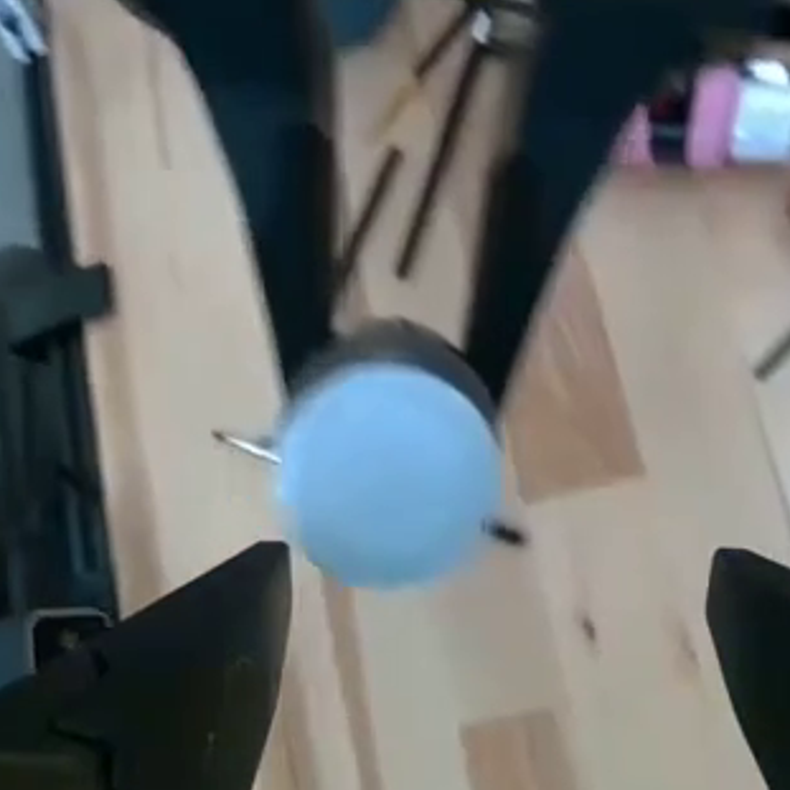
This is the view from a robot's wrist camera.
How much is the width of the cap?
2.6 cm.
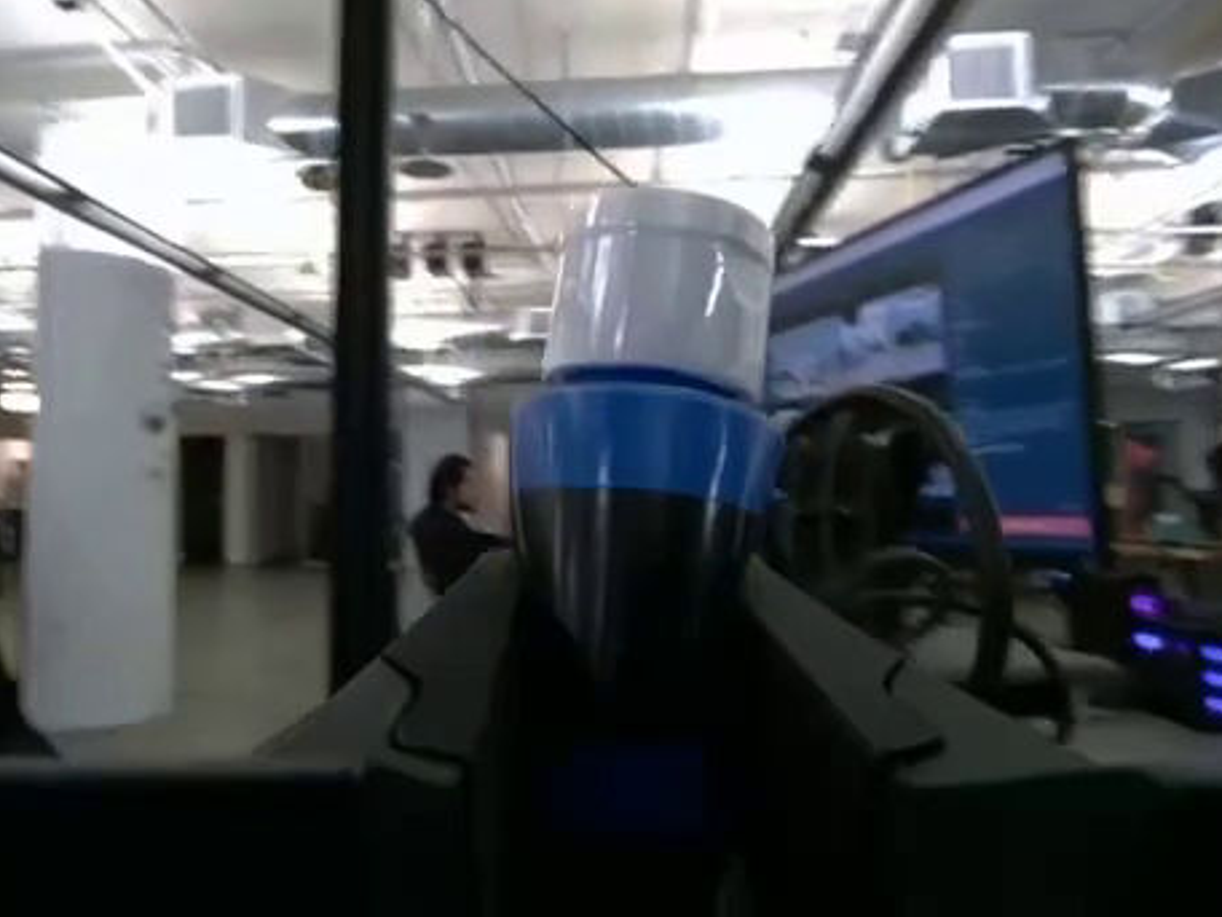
How much is the width of the white cap?
2.5 cm.
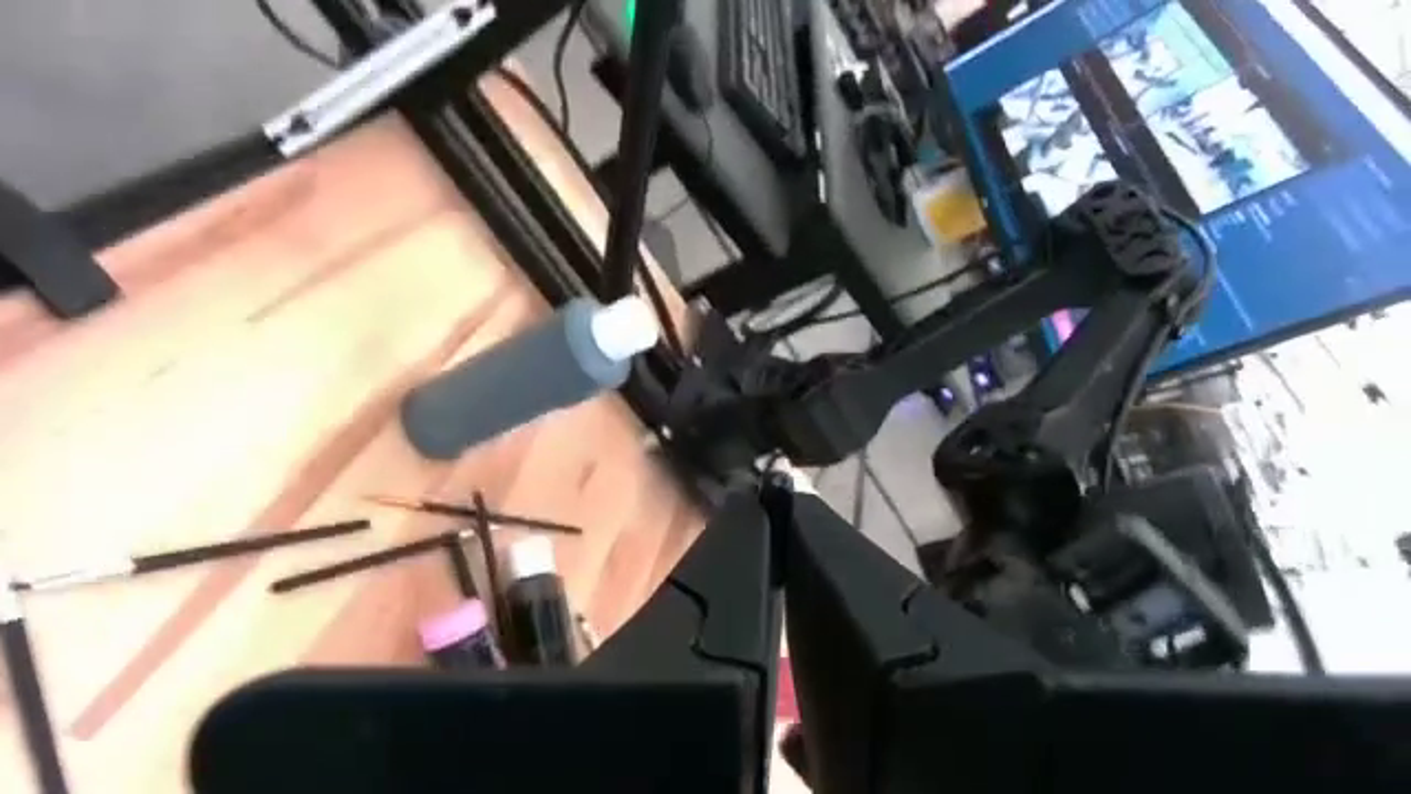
How much is the width of the grey bottle?
4.3 cm.
